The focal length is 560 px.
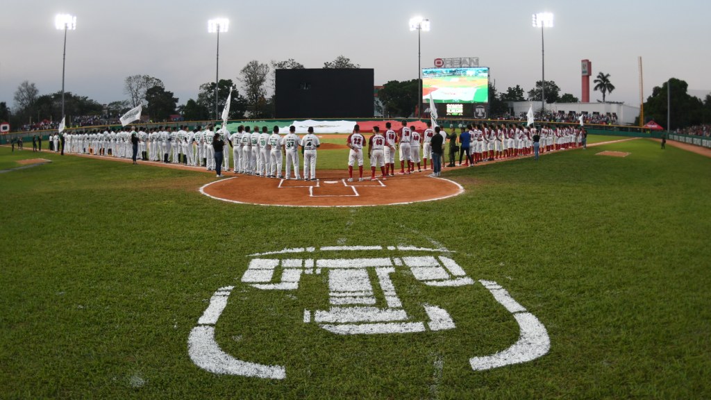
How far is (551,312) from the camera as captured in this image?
6.93m

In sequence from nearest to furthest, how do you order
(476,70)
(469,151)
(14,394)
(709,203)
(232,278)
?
1. (14,394)
2. (232,278)
3. (709,203)
4. (469,151)
5. (476,70)

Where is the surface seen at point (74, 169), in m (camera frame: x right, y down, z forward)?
(-14.89, -1.60, 29.52)

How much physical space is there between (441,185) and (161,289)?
1272 cm

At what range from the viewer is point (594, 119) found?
78.3 m

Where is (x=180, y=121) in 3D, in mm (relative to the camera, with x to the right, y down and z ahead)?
(-23017, -10388, 73375)

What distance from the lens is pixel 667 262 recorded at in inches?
358

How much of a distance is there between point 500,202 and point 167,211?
8.84 meters

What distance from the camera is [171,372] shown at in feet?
17.8

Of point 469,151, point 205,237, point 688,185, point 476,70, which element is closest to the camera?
point 205,237

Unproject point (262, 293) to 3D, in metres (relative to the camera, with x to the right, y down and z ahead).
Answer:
(-1.30, 1.30, 7.75)

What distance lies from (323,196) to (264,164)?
670 centimetres

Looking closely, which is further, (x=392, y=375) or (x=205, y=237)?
(x=205, y=237)

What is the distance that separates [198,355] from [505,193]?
12.9m

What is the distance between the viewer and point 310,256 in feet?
31.8

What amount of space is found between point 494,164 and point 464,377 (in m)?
23.1

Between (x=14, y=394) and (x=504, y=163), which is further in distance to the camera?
(x=504, y=163)

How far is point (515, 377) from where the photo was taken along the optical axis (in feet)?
17.4

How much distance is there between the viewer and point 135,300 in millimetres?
7457

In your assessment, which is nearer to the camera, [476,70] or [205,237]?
[205,237]

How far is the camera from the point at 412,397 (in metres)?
4.96

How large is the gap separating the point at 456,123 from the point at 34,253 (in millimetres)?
62450

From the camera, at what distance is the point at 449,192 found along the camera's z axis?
56.5 feet
